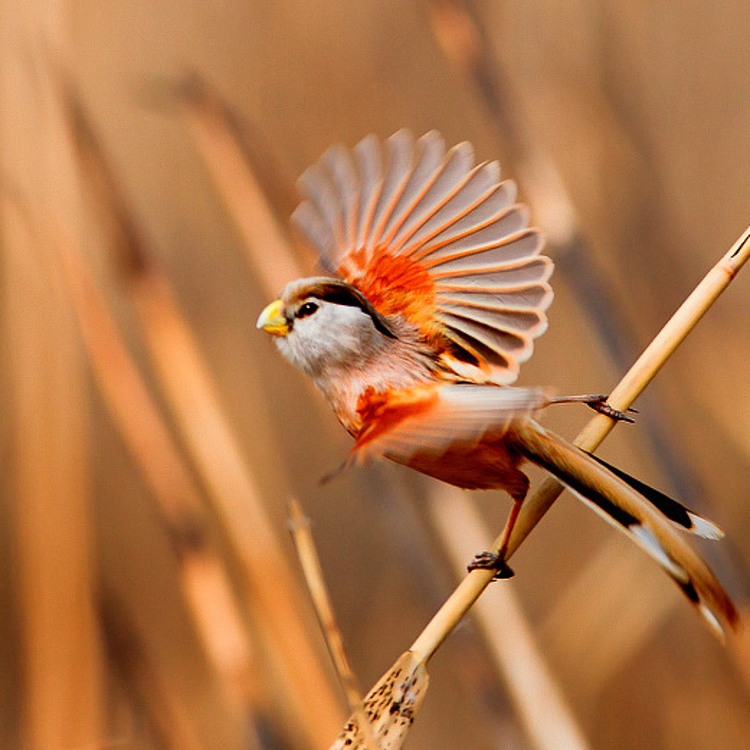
How wide do my fingers need to spread to hold the small bird @ <451, 343> (mm)? Return JSON.

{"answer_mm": 82}

Tell me how far into the scene the small bird @ <451, 343> sits, measured from the camera. [mm] Return JSON.

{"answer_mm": 498}

Guess the length of the small bird @ <451, 343>. [mm] Return JSON.

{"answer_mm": 192}

